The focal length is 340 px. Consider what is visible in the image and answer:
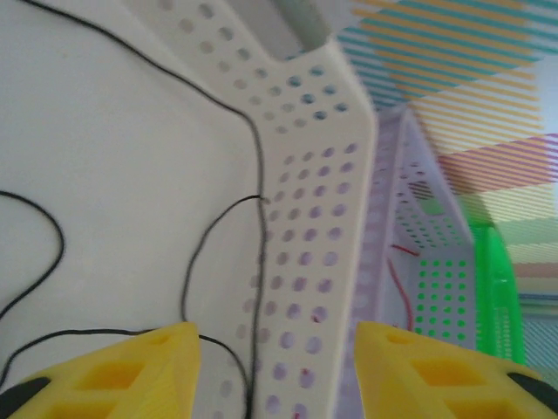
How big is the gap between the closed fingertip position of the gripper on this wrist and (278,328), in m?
0.09

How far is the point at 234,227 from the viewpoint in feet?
0.72

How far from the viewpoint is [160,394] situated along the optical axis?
0.216 ft

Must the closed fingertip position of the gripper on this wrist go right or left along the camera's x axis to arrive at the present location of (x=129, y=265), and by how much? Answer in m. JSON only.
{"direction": "left", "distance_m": 0.071}

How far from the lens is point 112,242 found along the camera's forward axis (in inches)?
6.34

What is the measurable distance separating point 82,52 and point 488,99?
0.921 feet

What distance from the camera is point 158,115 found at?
18.6 cm

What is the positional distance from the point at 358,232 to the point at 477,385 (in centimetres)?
12.4

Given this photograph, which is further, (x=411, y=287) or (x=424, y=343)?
(x=411, y=287)

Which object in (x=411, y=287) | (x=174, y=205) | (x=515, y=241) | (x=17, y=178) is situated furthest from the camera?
(x=515, y=241)

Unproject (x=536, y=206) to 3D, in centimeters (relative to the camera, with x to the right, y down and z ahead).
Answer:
(30.5, -0.5, 39.3)

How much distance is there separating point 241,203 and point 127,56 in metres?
0.11

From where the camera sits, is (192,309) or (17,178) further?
(192,309)

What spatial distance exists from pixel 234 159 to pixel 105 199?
89 millimetres

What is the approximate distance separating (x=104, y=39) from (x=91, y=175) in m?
0.07

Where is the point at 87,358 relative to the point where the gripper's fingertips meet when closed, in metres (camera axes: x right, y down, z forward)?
(-0.040, -0.004, -0.022)

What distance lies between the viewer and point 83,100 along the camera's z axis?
157mm

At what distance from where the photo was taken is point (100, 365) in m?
0.07

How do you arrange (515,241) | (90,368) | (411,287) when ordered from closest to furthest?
(90,368) < (411,287) < (515,241)

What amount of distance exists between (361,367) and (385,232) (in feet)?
0.45

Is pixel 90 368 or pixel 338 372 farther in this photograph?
pixel 338 372

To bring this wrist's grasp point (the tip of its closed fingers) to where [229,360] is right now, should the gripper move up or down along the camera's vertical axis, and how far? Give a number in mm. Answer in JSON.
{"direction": "down", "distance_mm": 47}

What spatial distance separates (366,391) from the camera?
0.281ft

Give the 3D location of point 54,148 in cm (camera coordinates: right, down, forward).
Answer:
(-9.5, -2.7, 14.6)

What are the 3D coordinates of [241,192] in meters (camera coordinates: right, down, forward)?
(-0.022, -0.012, 0.228)

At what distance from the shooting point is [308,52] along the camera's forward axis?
183 millimetres

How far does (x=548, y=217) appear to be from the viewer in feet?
1.35
